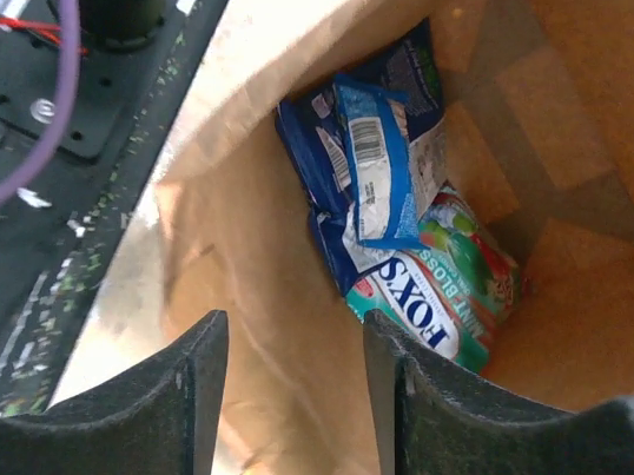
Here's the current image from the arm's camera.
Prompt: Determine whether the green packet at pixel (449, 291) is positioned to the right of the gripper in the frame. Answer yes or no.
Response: Yes

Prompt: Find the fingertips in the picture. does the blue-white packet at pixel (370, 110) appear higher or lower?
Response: Higher

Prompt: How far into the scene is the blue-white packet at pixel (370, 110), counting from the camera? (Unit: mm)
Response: Around 321 mm

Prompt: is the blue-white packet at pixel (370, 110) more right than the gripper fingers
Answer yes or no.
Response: Yes

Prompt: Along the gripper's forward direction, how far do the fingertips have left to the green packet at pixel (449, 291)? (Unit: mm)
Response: Around 126 mm

